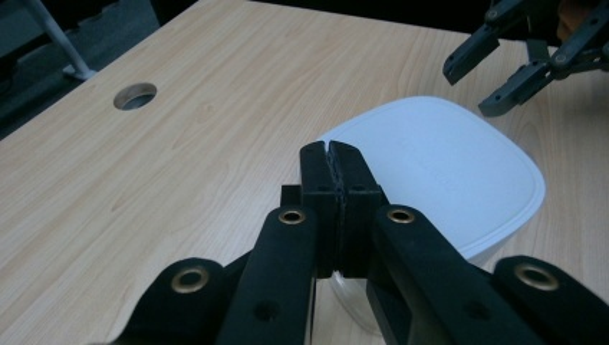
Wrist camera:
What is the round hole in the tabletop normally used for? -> A hole like that is normally used for passing cables through a desk.
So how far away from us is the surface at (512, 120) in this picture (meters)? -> Somewhere near 0.290 metres.
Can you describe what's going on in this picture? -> A black robot gripper is in the foreground above a light wood-grain table. Beyond it is a white, rounded-square lid that seems to sit on a clear container, and another dark gripper reaches in from the upper right. The area beyond the table is dark.
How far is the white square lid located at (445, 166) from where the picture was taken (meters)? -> It's 0.113 metres away.
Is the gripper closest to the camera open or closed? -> It looks closed.
